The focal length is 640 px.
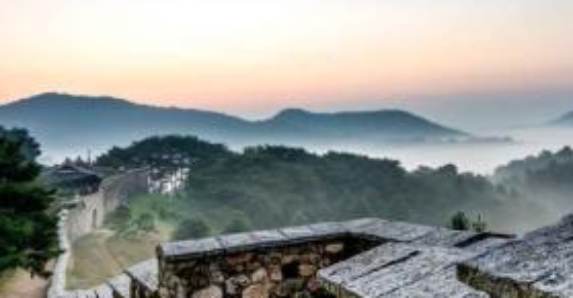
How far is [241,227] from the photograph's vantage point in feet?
208

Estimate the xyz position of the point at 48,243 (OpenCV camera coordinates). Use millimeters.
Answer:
(-8081, 3296, 23570)

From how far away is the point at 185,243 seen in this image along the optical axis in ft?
21.4

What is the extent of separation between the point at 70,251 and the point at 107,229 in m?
14.7

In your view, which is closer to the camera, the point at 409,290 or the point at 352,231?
the point at 409,290

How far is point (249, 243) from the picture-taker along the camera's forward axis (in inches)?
250

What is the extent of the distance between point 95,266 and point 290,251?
100 ft

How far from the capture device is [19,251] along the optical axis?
71.8 ft

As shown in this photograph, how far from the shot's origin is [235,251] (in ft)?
20.8

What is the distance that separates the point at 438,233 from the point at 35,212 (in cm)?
2142

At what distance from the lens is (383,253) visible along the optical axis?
11.5ft

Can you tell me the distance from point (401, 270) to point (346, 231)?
355cm

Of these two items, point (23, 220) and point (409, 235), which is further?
point (23, 220)

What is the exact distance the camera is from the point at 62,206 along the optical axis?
39338mm

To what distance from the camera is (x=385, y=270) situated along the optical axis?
3.13 metres

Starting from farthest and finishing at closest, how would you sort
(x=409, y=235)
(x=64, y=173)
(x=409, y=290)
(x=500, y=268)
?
(x=64, y=173), (x=409, y=235), (x=409, y=290), (x=500, y=268)

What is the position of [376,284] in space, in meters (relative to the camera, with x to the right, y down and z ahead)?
(0.42, 0.63, 2.91)

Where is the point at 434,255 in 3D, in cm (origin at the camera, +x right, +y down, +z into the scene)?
(73, 53, 305)

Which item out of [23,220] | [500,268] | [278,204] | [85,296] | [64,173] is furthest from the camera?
[278,204]

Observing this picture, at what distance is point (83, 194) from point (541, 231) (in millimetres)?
53065

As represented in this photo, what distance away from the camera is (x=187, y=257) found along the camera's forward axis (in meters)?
6.27

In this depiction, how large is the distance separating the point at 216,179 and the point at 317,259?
73134 millimetres
